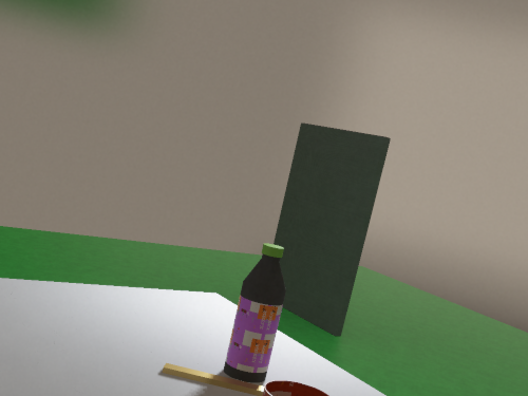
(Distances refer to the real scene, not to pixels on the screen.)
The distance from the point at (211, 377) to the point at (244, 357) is 2 inches.
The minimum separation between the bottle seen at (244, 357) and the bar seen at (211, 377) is 1 inch.
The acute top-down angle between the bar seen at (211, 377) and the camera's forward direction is 87 deg.
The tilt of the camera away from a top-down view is 86 deg.
